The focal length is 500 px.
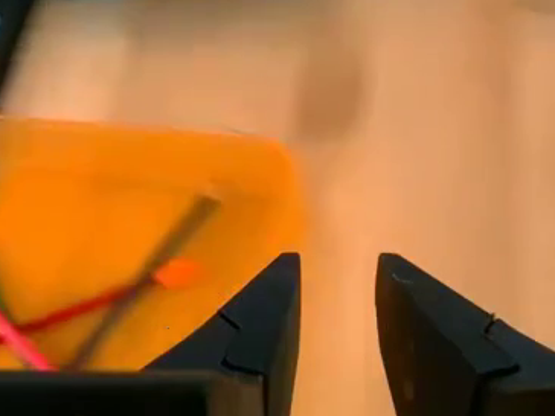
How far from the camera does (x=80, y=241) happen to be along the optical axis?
33.3 centimetres

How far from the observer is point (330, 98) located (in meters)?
0.323

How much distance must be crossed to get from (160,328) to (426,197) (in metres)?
0.175

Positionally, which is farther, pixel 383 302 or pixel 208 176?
pixel 208 176

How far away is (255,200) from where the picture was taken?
309 millimetres

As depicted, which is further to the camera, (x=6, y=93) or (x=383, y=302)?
(x=6, y=93)

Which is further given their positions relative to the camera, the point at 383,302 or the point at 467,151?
the point at 467,151

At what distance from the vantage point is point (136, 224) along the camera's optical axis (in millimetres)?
325

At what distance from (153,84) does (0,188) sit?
5.28 inches

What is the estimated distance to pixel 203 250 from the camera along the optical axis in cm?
30.8

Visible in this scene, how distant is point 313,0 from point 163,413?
359 mm

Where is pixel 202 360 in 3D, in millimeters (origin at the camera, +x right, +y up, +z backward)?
(-9, -19, -63)

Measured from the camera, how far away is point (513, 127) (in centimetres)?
28.5

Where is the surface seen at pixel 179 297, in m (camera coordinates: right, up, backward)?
(-0.059, -0.054, -0.303)

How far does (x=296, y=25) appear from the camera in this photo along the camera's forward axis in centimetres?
34.9

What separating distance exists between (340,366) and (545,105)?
0.192 meters

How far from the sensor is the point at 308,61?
0.336m

